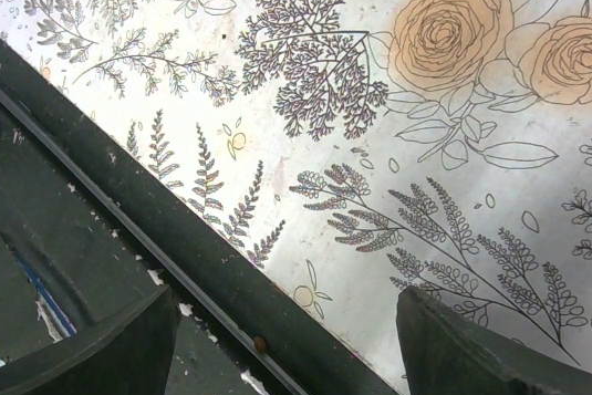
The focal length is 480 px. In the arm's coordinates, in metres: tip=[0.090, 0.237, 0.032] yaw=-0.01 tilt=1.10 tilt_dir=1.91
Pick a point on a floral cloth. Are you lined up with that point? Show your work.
Floral cloth: pixel (454, 131)
Going straight down, the gripper lands at: (333, 297)
Offset right in the image ≈ 0.046 m
Offset up in the image ≈ 0.053 m
Image right, in the arm's axes = (cos(yaw), sin(yaw)) = (cos(-0.01), sin(-0.01)) = (1.000, -0.010)
Image up, in the arm's axes = (-sin(yaw), cos(yaw)) = (0.010, 1.000)
Move = offset right × image right + offset up × image up = 0.046 × (1.000, -0.010) + 0.053 × (0.010, 1.000) = (0.047, 0.053) m
Goal = tip + move = (0.090, 0.237) + (0.047, 0.053) = (0.137, 0.290) m
Distance to move = √(0.047² + 0.053²) = 0.071 m
Lined up (within 0.02 m)? 0.071 ≥ 0.02, so no
